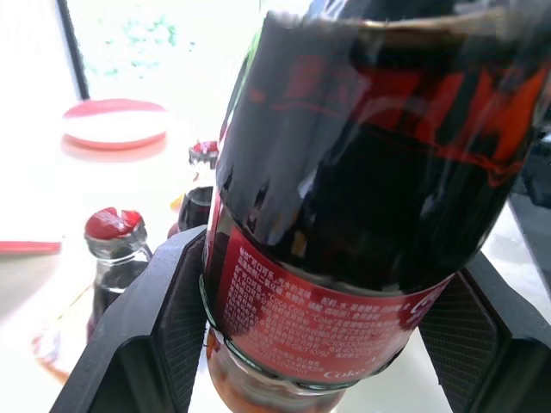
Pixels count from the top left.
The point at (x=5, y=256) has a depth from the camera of 34.5cm.
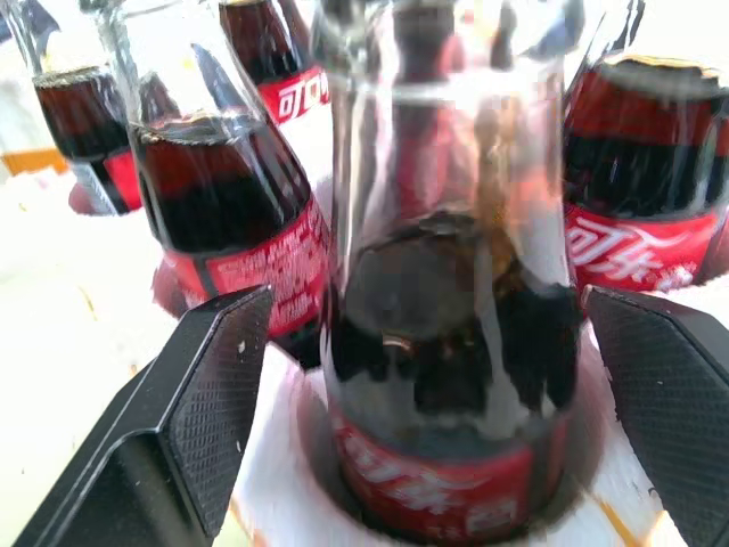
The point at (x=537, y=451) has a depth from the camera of 8.1cm.
